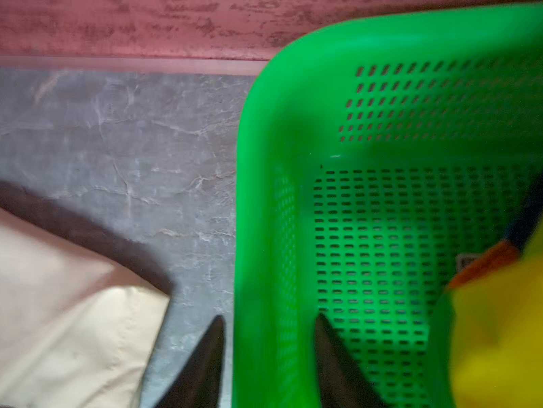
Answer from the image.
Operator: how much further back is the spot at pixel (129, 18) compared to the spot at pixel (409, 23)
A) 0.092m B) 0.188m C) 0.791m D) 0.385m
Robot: A
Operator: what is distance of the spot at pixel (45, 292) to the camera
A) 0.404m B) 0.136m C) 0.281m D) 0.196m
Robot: D
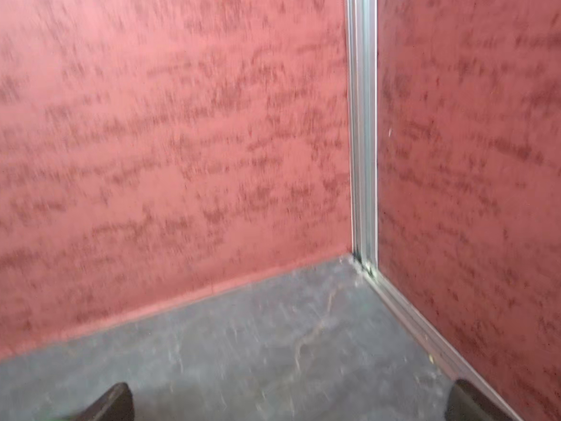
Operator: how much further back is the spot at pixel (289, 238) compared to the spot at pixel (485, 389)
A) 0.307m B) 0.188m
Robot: B
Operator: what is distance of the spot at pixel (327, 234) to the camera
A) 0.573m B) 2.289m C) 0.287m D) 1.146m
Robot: A
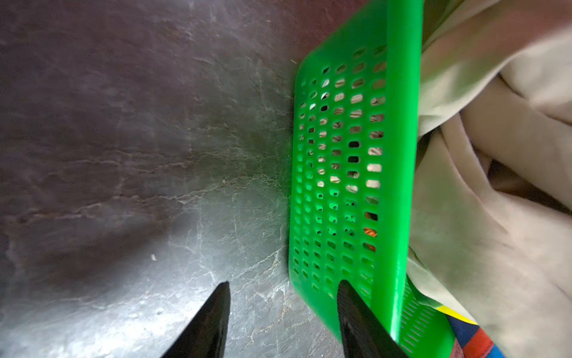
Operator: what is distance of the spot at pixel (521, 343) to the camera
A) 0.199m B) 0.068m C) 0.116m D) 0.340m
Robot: C
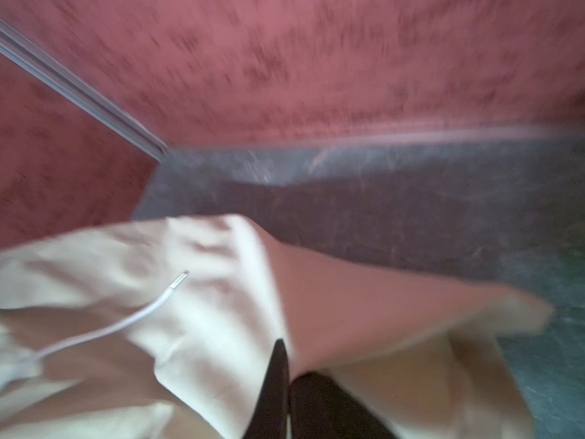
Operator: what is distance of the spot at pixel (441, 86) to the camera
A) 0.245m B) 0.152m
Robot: A
